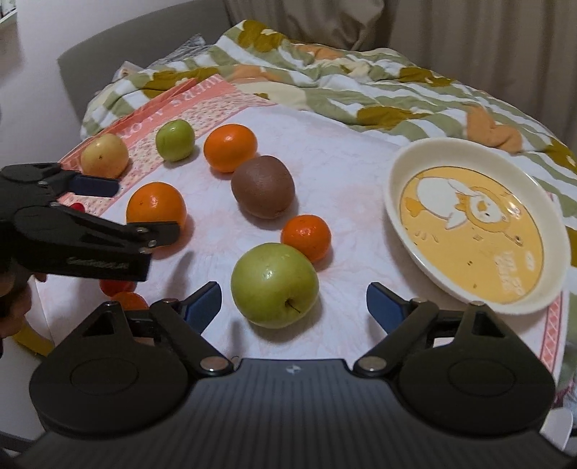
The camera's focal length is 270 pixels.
**Question:** need distance the green apple seen at [275, 285] to point [196, 278]
1) 12.5 centimetres
2) 8.8 centimetres
**Answer:** 2

**Question:** Depth estimate for the green apple seen at [275, 285], please.
1) 7.8 centimetres
2) 53.1 centimetres
3) 14.8 centimetres
4) 28.0 centimetres
**Answer:** 3

**Question:** From the camera, how far is point [196, 278]?
1) 83.3 centimetres
2) 20.4 centimetres
3) 41.2 centimetres
**Answer:** 2

**Question:** Depth to point [412, 280], please.
1) 18.6 centimetres
2) 38.3 centimetres
**Answer:** 1

**Question:** Point [334, 292] is it farther from camera than point [469, 171]?
1) No
2) Yes
**Answer:** 1

